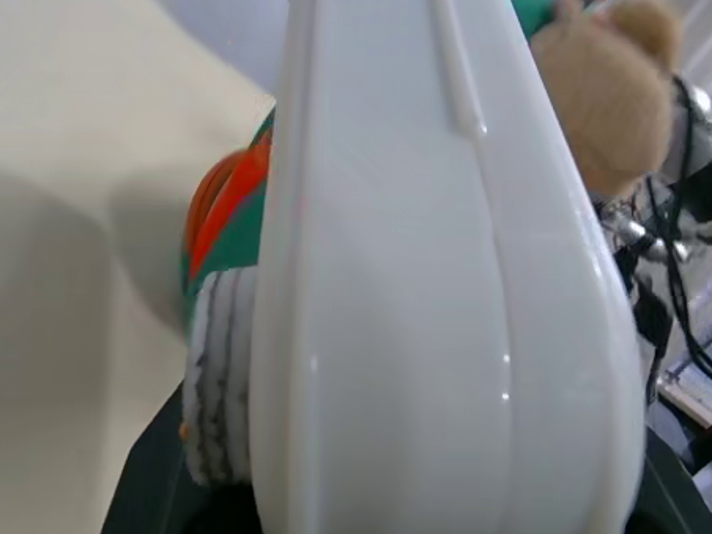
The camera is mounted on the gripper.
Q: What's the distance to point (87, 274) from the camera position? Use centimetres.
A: 27.0
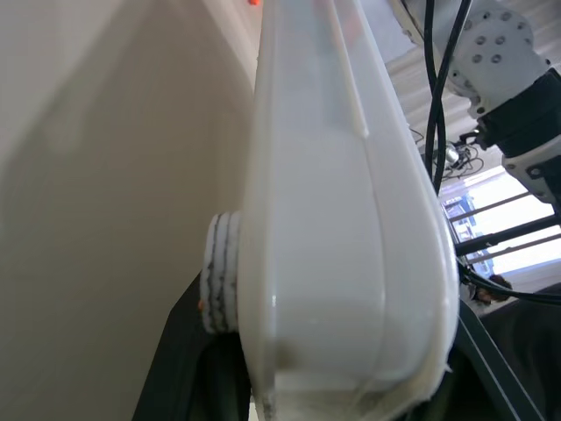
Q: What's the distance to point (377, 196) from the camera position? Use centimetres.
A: 6.1
